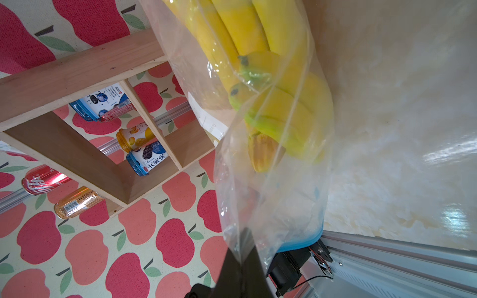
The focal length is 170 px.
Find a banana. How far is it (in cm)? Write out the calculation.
Location: (239, 22)
Opposite edges: (227, 30), (258, 17)
Size in pixels = √((258 - 227)² + (30 - 17)²) = 34 px
Physical size ≈ 2.2 cm
Depth = focal length × physical size / size in pixels = 170 × 2.2 / 34 = 11.0 cm
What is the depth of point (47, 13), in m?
0.400
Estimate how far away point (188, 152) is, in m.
0.710
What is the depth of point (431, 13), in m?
0.111
